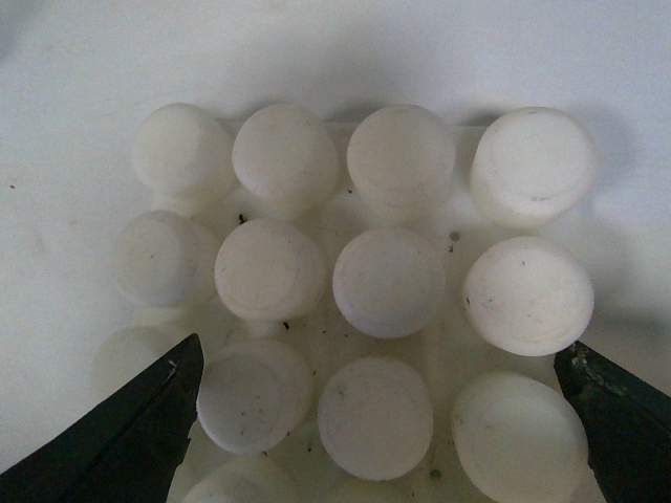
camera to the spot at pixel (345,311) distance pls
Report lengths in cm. 9.3 centimeters from the camera.
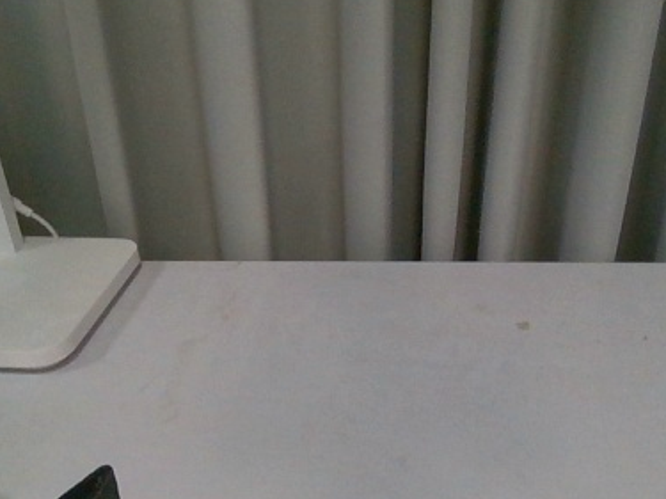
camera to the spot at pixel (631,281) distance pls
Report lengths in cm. 52.5 centimeters from the camera.
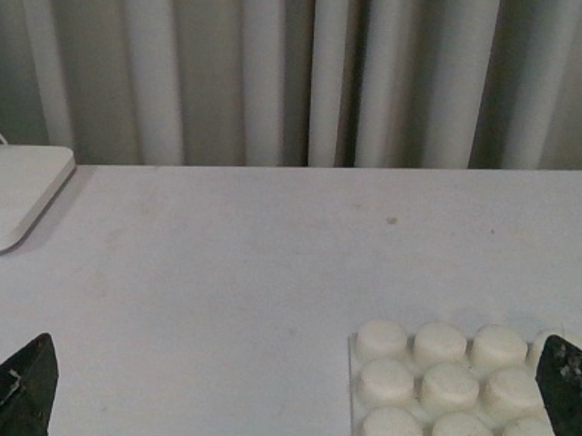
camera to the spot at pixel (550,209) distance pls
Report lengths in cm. 50.6 centimeters from the camera.
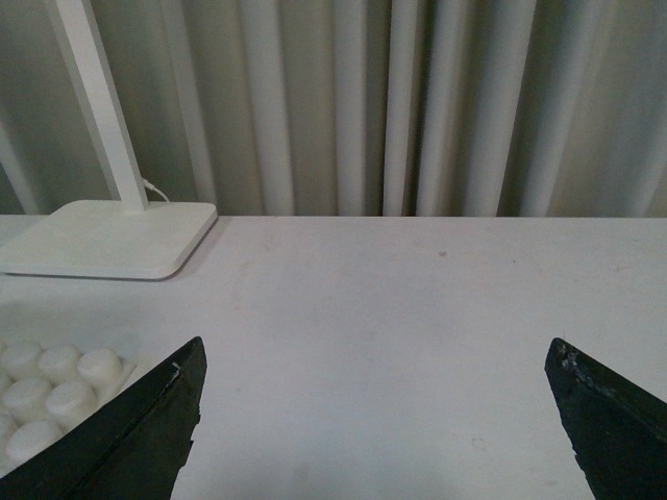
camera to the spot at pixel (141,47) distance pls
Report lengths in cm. 51.0 centimeters from the camera.
